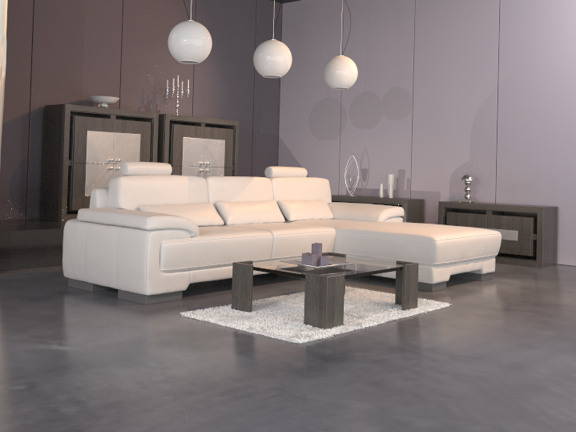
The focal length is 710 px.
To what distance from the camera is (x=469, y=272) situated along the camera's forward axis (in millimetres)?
5699

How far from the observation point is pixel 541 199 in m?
6.94

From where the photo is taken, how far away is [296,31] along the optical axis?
8920 millimetres

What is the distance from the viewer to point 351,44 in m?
8.37

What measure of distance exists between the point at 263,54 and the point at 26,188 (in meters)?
2.75

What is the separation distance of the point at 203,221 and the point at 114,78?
2.80m

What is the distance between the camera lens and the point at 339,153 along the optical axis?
855 centimetres

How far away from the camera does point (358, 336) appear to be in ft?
12.0

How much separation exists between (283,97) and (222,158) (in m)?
1.64

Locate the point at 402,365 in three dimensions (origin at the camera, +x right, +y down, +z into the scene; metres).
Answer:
(0.49, 0.64, 3.13)

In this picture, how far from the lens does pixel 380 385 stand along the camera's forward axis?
2841 millimetres

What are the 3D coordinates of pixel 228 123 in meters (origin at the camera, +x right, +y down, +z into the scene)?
(-0.67, -1.04, 7.95)

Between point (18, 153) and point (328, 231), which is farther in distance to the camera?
point (18, 153)

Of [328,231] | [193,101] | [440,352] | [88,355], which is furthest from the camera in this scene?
[193,101]

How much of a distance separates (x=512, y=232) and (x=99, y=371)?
4779 millimetres

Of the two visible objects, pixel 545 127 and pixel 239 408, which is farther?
pixel 545 127

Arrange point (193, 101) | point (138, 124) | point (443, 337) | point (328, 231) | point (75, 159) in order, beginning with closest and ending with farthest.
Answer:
1. point (443, 337)
2. point (328, 231)
3. point (75, 159)
4. point (138, 124)
5. point (193, 101)

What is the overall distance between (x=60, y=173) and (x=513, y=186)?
4.39m

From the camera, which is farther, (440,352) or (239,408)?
(440,352)

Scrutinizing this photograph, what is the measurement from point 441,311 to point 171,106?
448 centimetres

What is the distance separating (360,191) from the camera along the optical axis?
27.4ft

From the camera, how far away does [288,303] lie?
440 cm

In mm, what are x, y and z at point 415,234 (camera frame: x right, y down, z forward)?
(910, 129, 5106)
